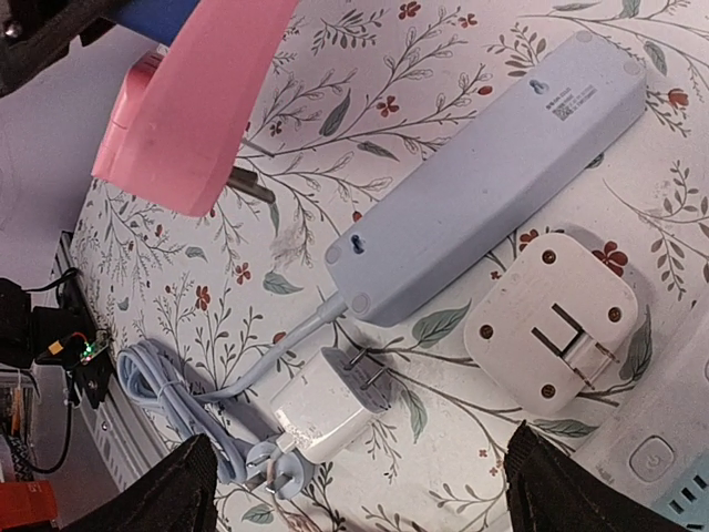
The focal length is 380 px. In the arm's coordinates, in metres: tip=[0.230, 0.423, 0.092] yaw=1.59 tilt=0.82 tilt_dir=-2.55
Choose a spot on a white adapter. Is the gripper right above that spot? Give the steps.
White adapter: at (547, 329)
Going straight down, the gripper lands at: (450, 407)
Offset right in the picture ≈ 0.047 m
Offset up in the picture ≈ 0.033 m
Picture right, in the arm's axes = (cos(yaw), sin(yaw)) = (cos(1.59), sin(1.59)) = (-0.019, 1.000)
Picture up, in the arm's axes = (-sin(yaw), cos(yaw)) = (-1.000, -0.019)
Move = offset right · picture right + offset up · picture up = 0.047 · (-0.019, 1.000) + 0.033 · (-1.000, -0.019) = (-0.034, 0.046) m
Target = tip + move = (0.230, 0.423) + (-0.034, 0.046) = (0.196, 0.469) m
Length of the move = √((-0.034)² + 0.046²) = 0.057 m
Lined up (within 0.02 m)? 0.057 ≥ 0.02, so no
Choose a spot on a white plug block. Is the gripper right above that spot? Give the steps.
White plug block: at (324, 409)
Going straight down, the gripper lands at: (450, 407)
Offset right in the picture ≈ -0.051 m
Offset up in the picture ≈ 0.002 m
Picture right, in the arm's axes = (cos(yaw), sin(yaw)) = (cos(1.59), sin(1.59)) = (-0.019, 1.000)
Picture up, in the arm's axes = (-sin(yaw), cos(yaw)) = (-1.000, -0.019)
Move = offset right · picture right + offset up · picture up = -0.051 · (-0.019, 1.000) + 0.002 · (-1.000, -0.019) = (-0.001, -0.051) m
Target = tip + move = (0.230, 0.423) + (-0.001, -0.051) = (0.229, 0.372) m
Length of the move = √((-0.001)² + (-0.051)²) = 0.051 m
Lined up (within 0.02 m)? 0.051 ≥ 0.02, so no
